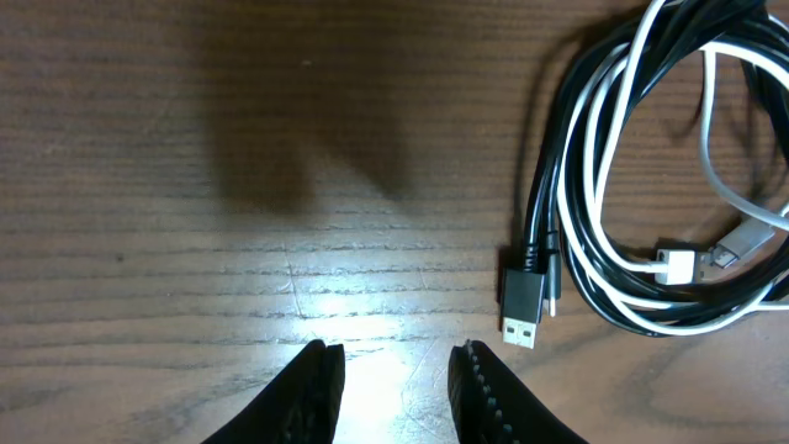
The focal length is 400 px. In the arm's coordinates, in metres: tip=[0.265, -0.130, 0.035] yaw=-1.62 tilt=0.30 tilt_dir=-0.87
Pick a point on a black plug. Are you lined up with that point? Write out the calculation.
Black plug: at (523, 302)
Where the gripper would land: (365, 286)
Gap right in the picture ≈ 0.056 m
Gap up in the picture ≈ -0.008 m
Picture right, in the arm's axes = (cos(yaw), sin(yaw)) = (cos(-1.62), sin(-1.62)) = (-0.049, -0.999)
Picture up, in the arm's axes = (-sin(yaw), cos(yaw)) = (0.999, -0.049)
Move = gap right × picture right + gap up × picture up = 0.056 × (-0.049, -0.999) + (-0.008) × (0.999, -0.049) = (-0.011, -0.056) m
Target = tip + move = (0.265, -0.130) + (-0.011, -0.056) = (0.254, -0.186) m
Distance to move = √((-0.011)² + (-0.056)²) = 0.057 m
Lined up (within 0.02 m)? 0.057 ≥ 0.02, so no
